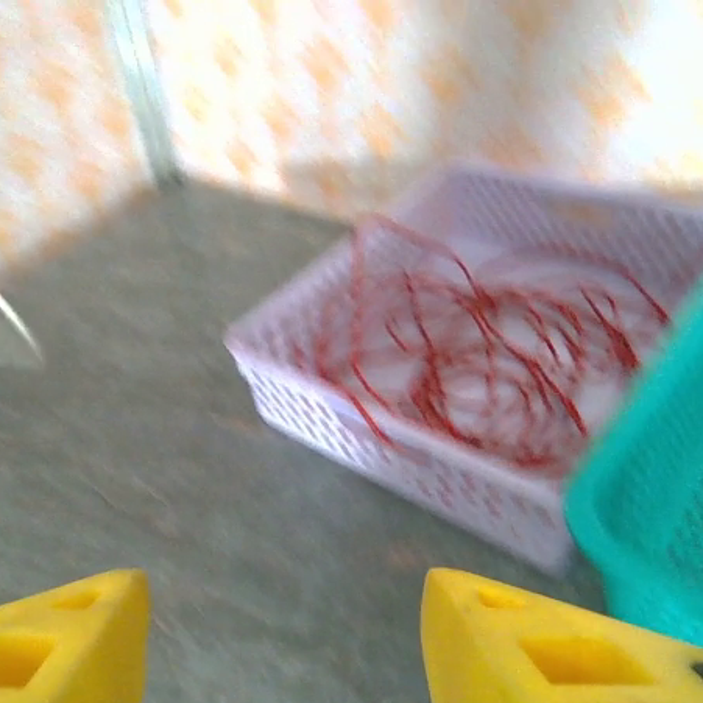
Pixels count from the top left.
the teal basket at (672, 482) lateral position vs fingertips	Right: 240mm
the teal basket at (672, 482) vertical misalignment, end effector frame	Down: 155mm
